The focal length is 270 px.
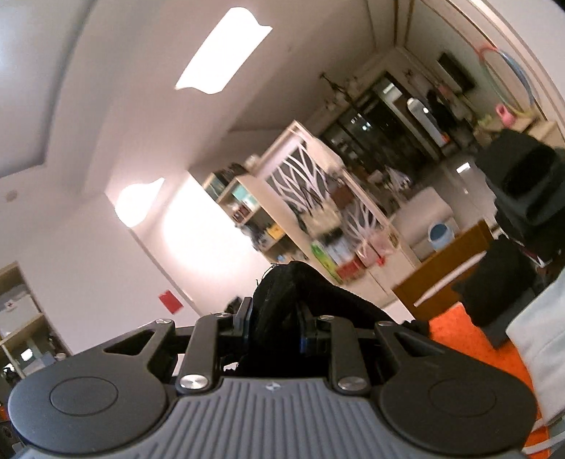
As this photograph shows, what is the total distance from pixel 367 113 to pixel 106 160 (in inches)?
180.95

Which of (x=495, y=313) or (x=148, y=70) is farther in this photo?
(x=148, y=70)

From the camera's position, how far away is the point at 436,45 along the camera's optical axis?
270.1cm

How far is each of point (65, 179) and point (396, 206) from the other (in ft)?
12.06

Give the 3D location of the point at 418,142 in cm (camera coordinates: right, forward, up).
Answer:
(264.3, 457.6, 169.6)

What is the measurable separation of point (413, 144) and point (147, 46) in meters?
4.81

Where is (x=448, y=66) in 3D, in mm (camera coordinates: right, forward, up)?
(2458, 2888, 2416)

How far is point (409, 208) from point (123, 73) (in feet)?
10.35

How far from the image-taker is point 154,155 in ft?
7.07

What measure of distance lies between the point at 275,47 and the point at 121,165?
5.919 feet

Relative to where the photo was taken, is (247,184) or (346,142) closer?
(247,184)

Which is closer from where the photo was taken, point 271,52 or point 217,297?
point 271,52

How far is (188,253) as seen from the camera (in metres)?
3.42

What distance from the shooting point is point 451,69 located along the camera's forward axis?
2.86 m

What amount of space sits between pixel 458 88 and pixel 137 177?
460.6 cm

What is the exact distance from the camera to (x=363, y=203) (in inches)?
105.65

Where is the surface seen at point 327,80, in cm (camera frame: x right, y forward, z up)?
(76.1, 394.5, 246.3)

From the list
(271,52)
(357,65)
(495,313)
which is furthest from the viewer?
(357,65)

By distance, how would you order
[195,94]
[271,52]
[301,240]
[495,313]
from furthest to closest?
[301,240] → [271,52] → [195,94] → [495,313]

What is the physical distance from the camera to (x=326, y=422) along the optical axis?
44mm

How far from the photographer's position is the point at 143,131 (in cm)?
176.7

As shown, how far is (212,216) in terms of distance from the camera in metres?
3.12

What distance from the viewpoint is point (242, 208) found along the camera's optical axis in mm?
2973
